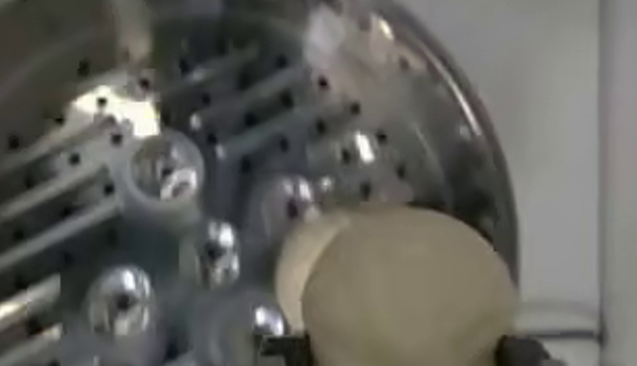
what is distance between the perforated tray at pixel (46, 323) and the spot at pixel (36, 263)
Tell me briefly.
About 3.0 cm.
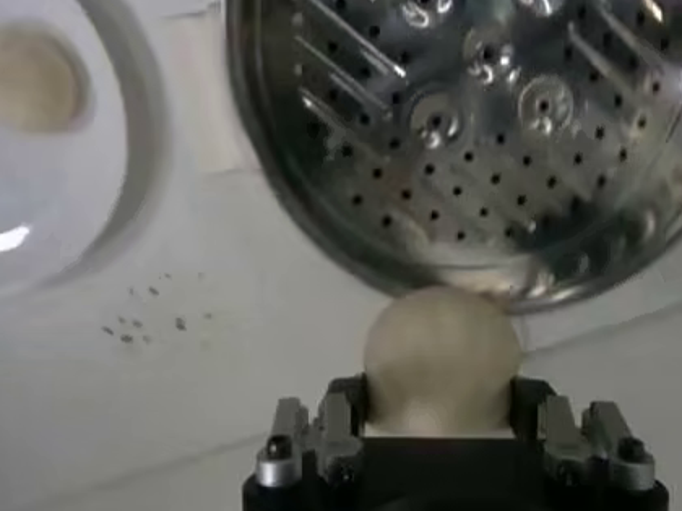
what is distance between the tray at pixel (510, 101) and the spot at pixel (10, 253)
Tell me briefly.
About 46.8 cm.
